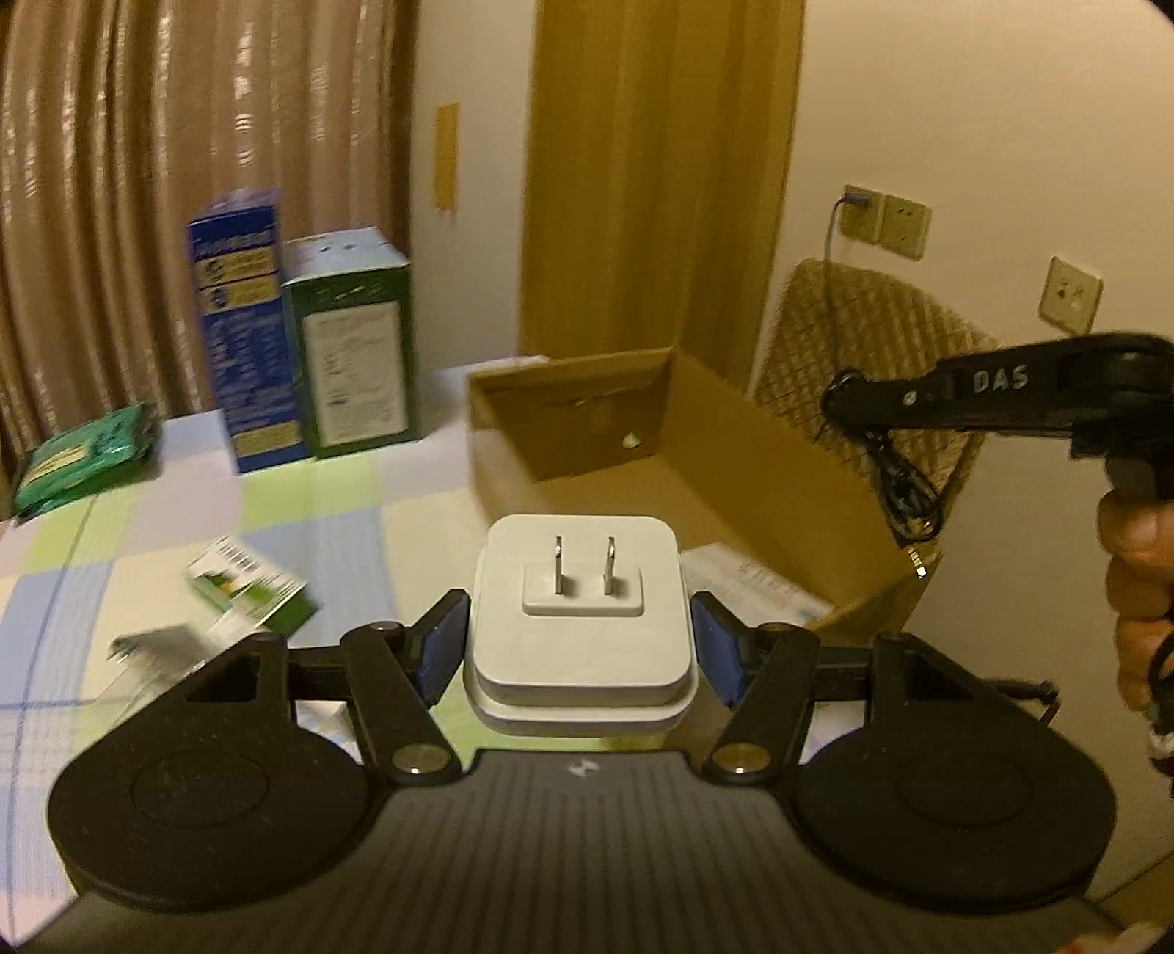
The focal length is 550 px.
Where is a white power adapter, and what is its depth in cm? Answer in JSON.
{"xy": [580, 624], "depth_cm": 13.3}
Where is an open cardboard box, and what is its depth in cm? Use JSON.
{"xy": [661, 470], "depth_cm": 58.7}
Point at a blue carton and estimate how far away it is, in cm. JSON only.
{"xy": [243, 331], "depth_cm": 44.9}
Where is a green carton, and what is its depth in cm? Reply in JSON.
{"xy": [353, 338], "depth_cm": 50.4}
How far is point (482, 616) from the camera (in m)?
0.134
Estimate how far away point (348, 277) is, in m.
0.468
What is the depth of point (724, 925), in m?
0.036
